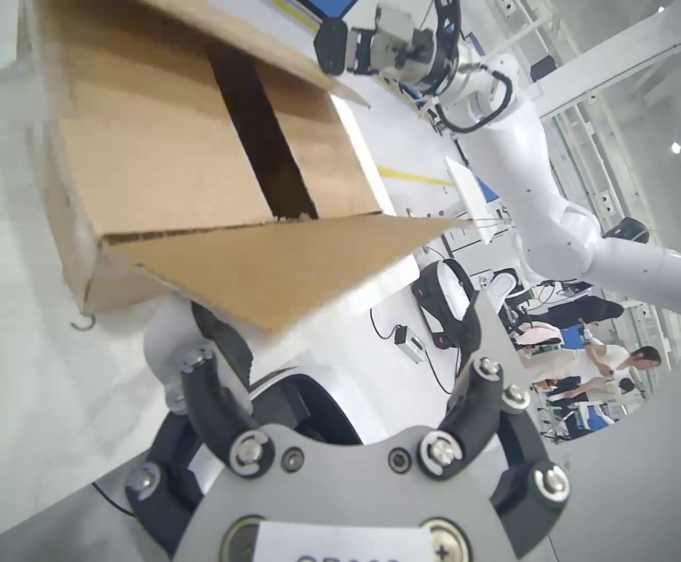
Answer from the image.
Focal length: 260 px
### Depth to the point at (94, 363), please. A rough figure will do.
0.21 m

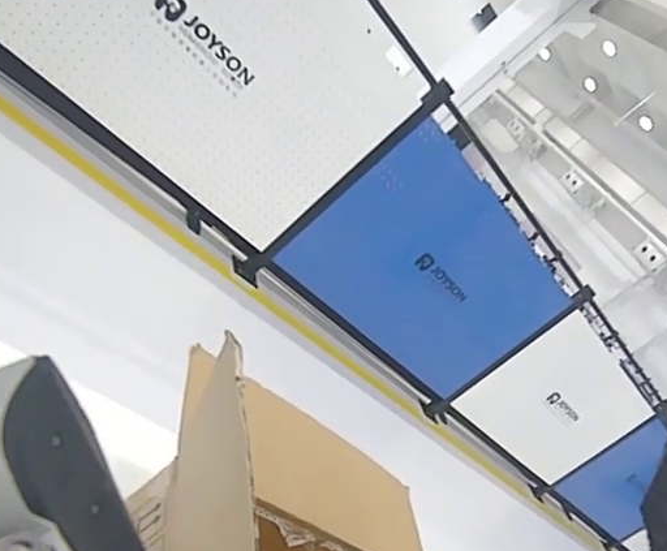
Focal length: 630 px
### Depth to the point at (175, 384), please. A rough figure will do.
1.90 m

